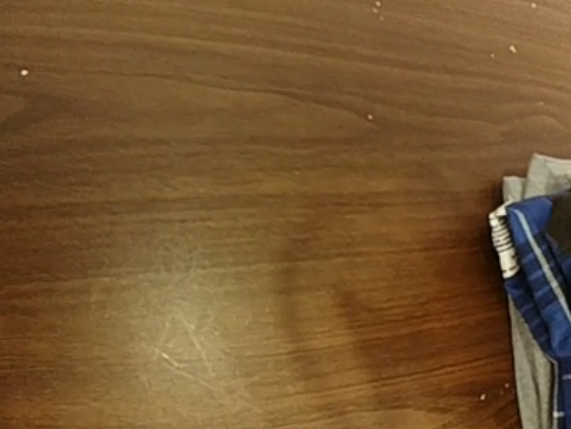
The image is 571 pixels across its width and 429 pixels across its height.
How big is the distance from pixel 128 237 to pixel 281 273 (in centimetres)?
8.1

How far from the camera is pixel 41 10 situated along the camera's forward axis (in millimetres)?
267

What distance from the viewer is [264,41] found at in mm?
315

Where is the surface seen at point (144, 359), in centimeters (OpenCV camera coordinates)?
(-6.8, 6.8, 23.7)

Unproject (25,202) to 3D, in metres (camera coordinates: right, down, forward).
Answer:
(-0.128, -0.006, 0.238)

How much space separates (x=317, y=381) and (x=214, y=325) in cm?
6.1

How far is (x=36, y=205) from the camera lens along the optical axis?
239 millimetres

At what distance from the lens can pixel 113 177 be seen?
0.845 ft

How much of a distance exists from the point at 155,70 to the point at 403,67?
0.172 m

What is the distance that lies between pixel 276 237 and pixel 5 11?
0.671 feet

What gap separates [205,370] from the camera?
246 millimetres

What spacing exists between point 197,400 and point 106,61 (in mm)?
185

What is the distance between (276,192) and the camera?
288mm

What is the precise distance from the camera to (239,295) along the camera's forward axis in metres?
0.264

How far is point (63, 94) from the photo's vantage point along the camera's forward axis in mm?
260

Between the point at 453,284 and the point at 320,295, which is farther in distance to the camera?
the point at 453,284

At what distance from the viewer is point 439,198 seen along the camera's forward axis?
0.328 metres

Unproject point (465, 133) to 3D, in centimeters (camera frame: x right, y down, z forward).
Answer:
(12.8, -5.8, 35.5)

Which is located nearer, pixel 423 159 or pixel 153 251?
pixel 153 251

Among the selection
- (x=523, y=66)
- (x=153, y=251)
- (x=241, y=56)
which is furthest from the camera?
(x=523, y=66)

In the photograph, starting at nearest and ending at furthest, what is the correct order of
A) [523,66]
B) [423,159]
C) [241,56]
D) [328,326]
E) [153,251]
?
[153,251] < [328,326] < [241,56] < [423,159] < [523,66]

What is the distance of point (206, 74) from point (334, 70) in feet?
0.280

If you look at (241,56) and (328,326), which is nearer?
(328,326)
